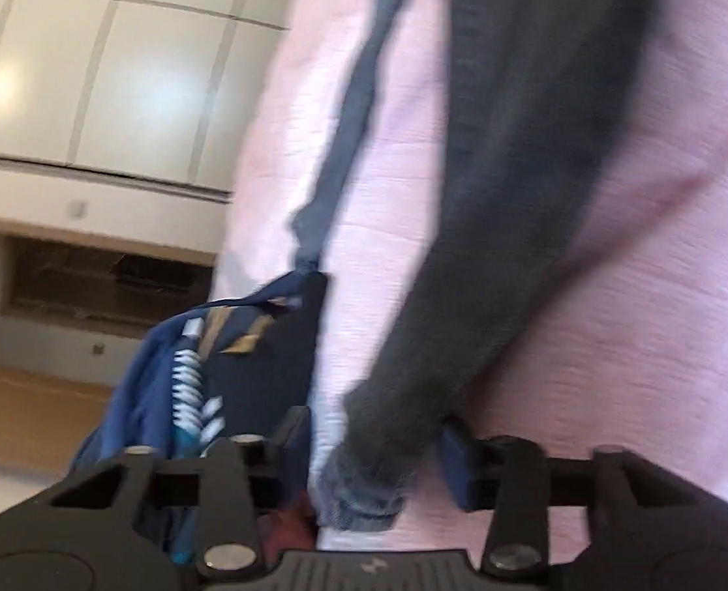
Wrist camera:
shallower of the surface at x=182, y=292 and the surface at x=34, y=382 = surface at x=34, y=382
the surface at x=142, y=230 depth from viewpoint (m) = 2.1
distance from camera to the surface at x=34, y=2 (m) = 1.7
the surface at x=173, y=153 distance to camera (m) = 2.2
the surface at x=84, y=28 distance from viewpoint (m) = 1.8
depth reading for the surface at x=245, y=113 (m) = 2.2
